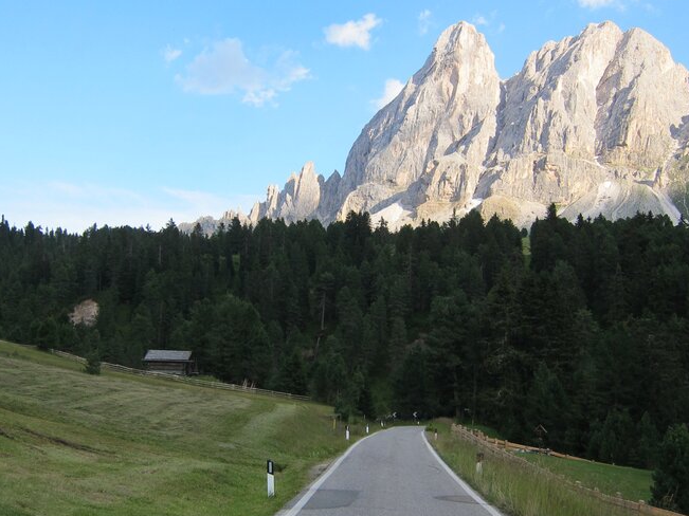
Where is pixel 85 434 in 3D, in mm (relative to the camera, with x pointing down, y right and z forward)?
(6777, -9948, 23706)

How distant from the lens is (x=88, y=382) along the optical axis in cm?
4670

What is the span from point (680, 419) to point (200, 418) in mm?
41896

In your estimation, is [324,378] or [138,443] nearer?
[138,443]

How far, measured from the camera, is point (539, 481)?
1497 centimetres

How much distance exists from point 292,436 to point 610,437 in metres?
25.7

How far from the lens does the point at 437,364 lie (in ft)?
253

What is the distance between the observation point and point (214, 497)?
1506 centimetres

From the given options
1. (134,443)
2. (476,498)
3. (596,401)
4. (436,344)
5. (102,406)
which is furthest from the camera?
(436,344)

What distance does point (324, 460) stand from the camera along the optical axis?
87.4 ft

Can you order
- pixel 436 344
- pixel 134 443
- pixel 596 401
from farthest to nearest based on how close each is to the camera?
pixel 436 344, pixel 596 401, pixel 134 443

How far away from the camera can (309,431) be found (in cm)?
4069

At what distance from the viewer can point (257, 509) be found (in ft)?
42.8

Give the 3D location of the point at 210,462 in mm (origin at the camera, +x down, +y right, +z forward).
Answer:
(6986, -4576, 21056)

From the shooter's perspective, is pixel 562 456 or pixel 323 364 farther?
pixel 323 364

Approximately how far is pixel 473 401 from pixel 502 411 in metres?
9.36

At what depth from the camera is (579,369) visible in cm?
6030

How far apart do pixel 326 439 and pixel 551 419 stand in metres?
22.6

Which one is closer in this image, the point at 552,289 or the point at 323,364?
the point at 552,289

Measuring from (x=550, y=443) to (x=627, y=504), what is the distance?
4142 centimetres

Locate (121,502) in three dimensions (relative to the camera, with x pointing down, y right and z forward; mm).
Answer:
(4800, -4367, 12060)

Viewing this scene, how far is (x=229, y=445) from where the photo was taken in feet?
89.8

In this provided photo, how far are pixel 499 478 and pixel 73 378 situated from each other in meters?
39.9
